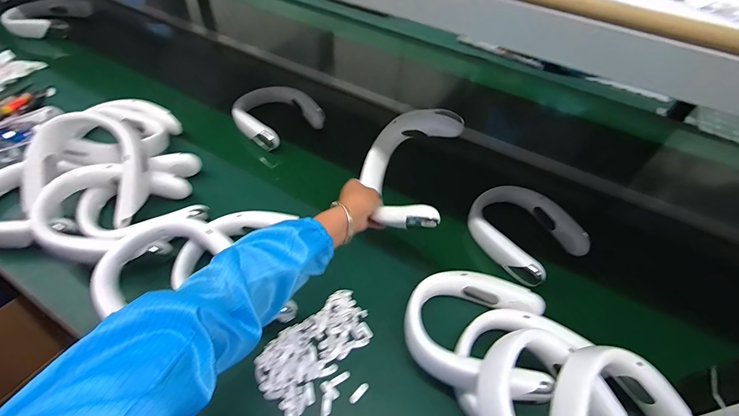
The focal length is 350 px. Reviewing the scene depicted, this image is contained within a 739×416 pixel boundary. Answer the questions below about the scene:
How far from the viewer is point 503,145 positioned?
96.3 centimetres

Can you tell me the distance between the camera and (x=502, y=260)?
65.7cm

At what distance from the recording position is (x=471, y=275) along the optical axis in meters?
0.590

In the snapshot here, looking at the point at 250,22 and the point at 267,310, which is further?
the point at 250,22

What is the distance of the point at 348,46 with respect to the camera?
2.086m

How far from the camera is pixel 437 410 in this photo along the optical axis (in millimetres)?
506

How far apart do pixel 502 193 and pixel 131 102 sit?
34.47 inches

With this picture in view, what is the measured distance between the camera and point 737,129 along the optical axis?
3.305 ft

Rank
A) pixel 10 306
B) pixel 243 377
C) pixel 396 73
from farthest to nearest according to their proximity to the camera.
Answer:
pixel 396 73 → pixel 10 306 → pixel 243 377

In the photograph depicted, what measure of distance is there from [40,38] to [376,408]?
139.0cm

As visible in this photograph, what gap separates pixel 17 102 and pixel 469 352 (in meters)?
1.114

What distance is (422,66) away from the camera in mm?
2027

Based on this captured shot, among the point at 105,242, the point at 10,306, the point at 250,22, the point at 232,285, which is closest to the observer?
the point at 232,285

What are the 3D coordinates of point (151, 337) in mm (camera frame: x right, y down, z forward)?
(-195, 117, 321)

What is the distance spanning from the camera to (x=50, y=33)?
3.560ft

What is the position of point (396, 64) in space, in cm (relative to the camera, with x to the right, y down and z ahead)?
(16.5, -84.5, 207.9)

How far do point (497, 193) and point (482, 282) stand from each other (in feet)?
0.885

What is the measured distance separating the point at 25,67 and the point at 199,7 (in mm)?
1066

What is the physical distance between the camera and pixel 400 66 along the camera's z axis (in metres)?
2.061

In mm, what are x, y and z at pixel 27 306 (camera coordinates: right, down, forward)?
(-675, 195, 715)

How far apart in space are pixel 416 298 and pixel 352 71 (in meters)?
1.885

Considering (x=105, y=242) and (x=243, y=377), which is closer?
(x=105, y=242)

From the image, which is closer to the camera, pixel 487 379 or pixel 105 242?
pixel 487 379
